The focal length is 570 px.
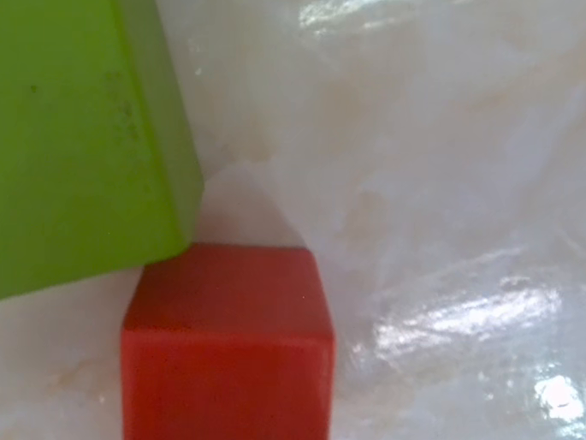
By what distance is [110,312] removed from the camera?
0.351 ft

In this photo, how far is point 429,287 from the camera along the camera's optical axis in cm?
11.0

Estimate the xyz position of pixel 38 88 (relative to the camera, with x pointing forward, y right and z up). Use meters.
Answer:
(0.067, -0.032, 0.015)

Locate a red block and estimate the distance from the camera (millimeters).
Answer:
(228,365), 77 millimeters

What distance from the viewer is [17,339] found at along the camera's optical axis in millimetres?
108

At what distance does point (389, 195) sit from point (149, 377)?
5.1 cm

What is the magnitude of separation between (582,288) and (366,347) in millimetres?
40

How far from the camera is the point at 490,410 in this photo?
119 mm

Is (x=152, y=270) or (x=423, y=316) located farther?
(x=423, y=316)

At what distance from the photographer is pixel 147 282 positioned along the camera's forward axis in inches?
3.43

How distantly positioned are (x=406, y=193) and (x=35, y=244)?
6.2cm

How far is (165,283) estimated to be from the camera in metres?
0.09

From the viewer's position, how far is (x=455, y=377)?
116 mm

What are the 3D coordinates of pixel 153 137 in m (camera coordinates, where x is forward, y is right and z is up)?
(0.070, -0.018, 0.010)

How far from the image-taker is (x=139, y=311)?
79 mm

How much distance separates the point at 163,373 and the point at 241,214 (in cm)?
3.4
